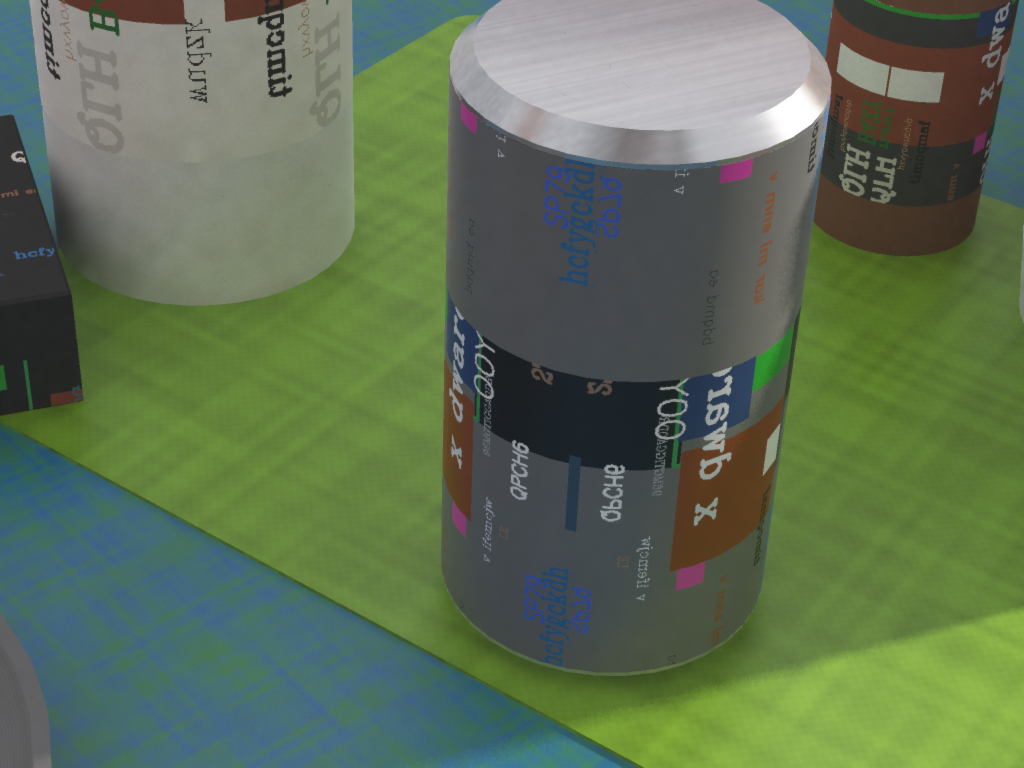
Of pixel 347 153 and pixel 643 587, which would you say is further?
pixel 347 153

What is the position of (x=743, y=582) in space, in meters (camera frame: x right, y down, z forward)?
(0.045, 0.039, 0.404)

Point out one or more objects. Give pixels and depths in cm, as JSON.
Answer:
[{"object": "can", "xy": [621, 319], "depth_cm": 35.1}]

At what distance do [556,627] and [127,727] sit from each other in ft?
0.273

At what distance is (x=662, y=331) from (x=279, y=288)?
0.581 ft

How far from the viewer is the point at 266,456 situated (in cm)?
45.8

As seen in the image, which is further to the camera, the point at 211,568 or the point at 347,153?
the point at 347,153

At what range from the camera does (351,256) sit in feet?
1.717

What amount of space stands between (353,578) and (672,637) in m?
0.070

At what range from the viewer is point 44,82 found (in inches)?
19.26

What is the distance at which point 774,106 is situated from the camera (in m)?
0.341

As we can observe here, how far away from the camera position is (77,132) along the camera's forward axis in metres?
0.485

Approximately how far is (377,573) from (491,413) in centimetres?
6.7

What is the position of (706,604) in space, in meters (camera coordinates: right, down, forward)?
(0.037, 0.042, 0.397)

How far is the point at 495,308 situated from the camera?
14.25 inches

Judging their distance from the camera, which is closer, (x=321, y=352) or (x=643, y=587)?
(x=643, y=587)

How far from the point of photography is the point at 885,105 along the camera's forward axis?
1.668 ft

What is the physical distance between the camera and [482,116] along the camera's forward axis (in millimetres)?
344
